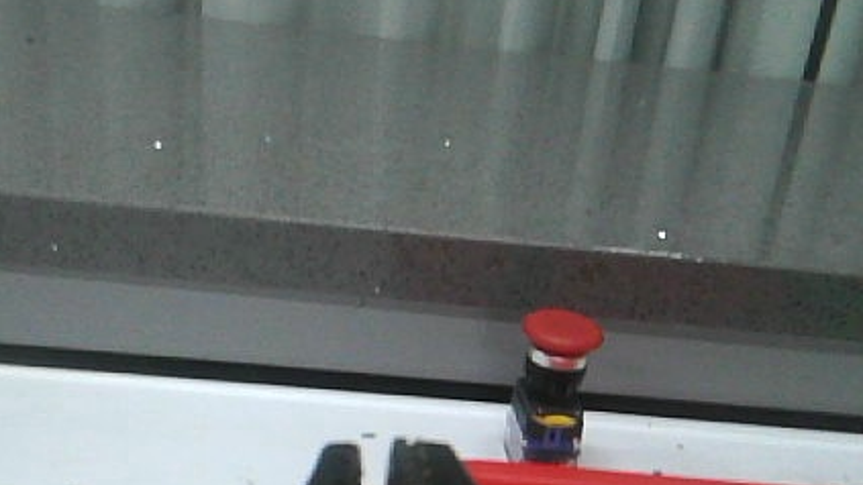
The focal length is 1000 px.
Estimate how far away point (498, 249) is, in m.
0.525
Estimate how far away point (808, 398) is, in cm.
56.2
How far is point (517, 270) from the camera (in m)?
0.530
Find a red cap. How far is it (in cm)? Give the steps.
Position in the image: (568, 333)
Edges: (522, 327), (603, 339)
Size in pixels = sqrt((603 - 522)**2 + (339 - 327)**2) = 82 px
Real size ~ 3.8 cm
Depth = focal length * real size / size in pixels = 1000 * 3.8 / 82 = 46.3 cm
